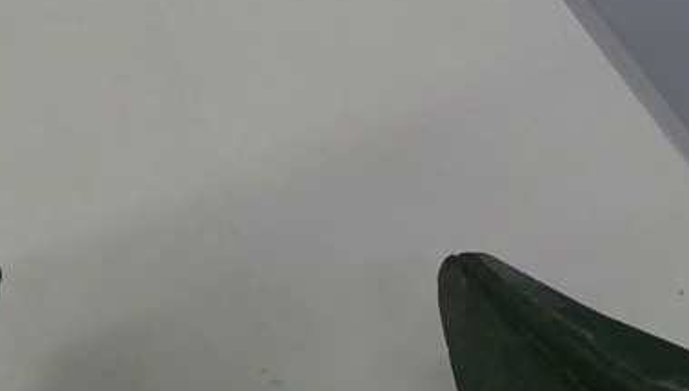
Let me know the depth of the surface at column 600, row 100.
1. 277 millimetres
2. 134 millimetres
3. 572 millimetres
=> 1. 277 millimetres
how far away is the surface at column 493, row 122 from the camera in this shot
1. 512 millimetres
2. 998 millimetres
3. 263 millimetres
4. 135 millimetres
=> 3. 263 millimetres
Estimate depth: the surface at column 475, row 75.
1. 133 millimetres
2. 271 millimetres
=> 2. 271 millimetres
Could you estimate how far the surface at column 13, row 126 is from the camera?
1. 472 millimetres
2. 220 millimetres
=> 2. 220 millimetres
I want to know how far the surface at column 419, row 82 is from the camera.
1. 132 millimetres
2. 66 millimetres
3. 530 millimetres
4. 264 millimetres
=> 4. 264 millimetres
Can you tell how far the surface at column 373, row 99 is from the camera?
1. 495 millimetres
2. 256 millimetres
=> 2. 256 millimetres
The surface at column 366, row 210 is less than 100 millimetres from camera, true?
1. No
2. Yes
=> 1. No
How distant is the surface at column 419, row 82 from the surface at column 600, row 100?
1. 63 millimetres
2. 111 millimetres
=> 1. 63 millimetres
